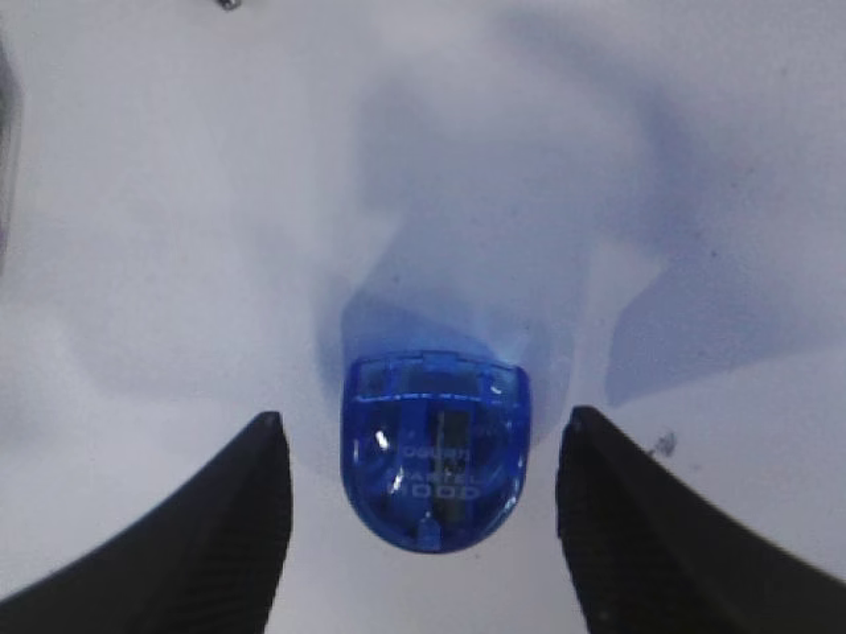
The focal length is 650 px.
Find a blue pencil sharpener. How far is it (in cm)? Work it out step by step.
Position in the image: (435, 451)
Endpoints: (431, 552), (438, 350)
Apparent size = √((438 - 431)² + (552 - 350)²) = 202 px
Real size ≈ 4.1 cm
Distance = focal length · real size / apparent size = 650 · 4.1 / 202 = 13.2 cm
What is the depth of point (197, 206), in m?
0.126
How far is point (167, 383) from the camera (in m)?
0.143
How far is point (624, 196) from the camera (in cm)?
12.1
